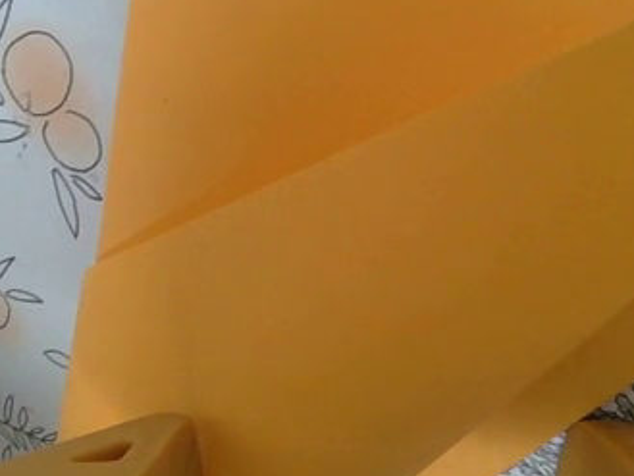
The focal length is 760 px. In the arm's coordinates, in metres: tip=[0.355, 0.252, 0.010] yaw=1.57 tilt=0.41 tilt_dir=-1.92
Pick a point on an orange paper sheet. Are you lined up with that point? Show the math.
Orange paper sheet: at (438, 184)
Spot straight below the gripper: (391, 450)
Gap right in the picture ~ 0.006 m
Gap up in the picture ~ 0.036 m
Picture right, in the arm's axes = (cos(yaw), sin(yaw)) = (cos(1.57), sin(1.57)) = (0.001, 1.000)
Picture up, in the arm's axes = (-sin(yaw), cos(yaw)) = (-1.000, 0.001)
Move = gap right * picture right + gap up * picture up = 0.006 * (0.001, 1.000) + 0.036 * (-1.000, 0.001) = (-0.036, 0.006) m
Target = tip + move = (0.355, 0.252) + (-0.036, 0.006) = (0.319, 0.258) m
Distance to move = sqrt((-0.036)**2 + 0.006**2) = 0.036 m
Lined up (within 0.02 m)? 0.036 >= 0.02, so no
